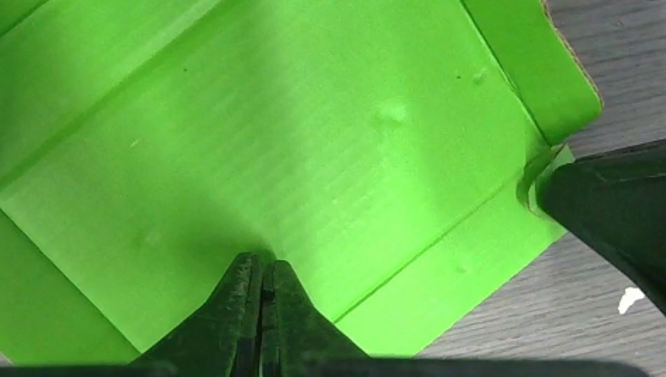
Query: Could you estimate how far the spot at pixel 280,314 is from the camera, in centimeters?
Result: around 10.2 cm
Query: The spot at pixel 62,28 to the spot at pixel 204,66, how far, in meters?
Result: around 0.031 m
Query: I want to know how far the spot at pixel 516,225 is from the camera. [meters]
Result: around 0.165 m
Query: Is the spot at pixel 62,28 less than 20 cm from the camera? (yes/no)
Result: yes
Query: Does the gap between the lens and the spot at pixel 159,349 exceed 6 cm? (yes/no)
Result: yes
